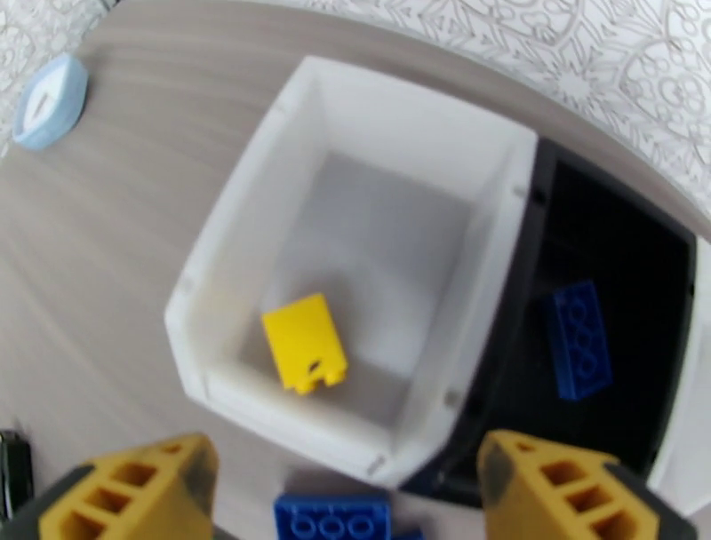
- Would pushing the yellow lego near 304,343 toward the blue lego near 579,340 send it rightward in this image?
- Yes
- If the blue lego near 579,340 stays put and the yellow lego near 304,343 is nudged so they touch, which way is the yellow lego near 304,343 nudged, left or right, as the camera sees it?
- Right
